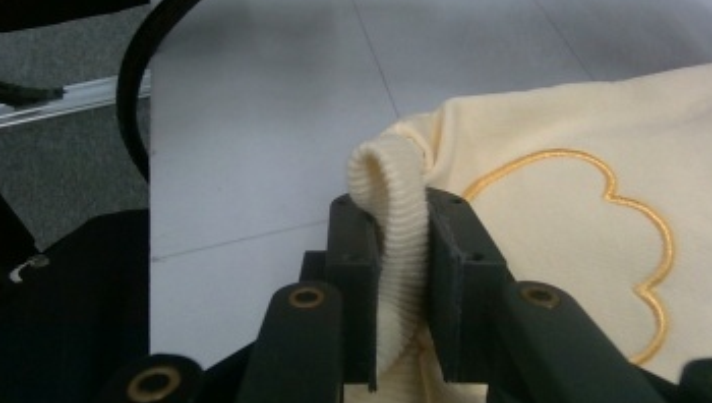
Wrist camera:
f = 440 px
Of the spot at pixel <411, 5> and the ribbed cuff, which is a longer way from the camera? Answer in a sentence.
The spot at pixel <411, 5> is the more distant one.
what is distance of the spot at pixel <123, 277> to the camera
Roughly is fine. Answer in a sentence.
I'd say 9 in.
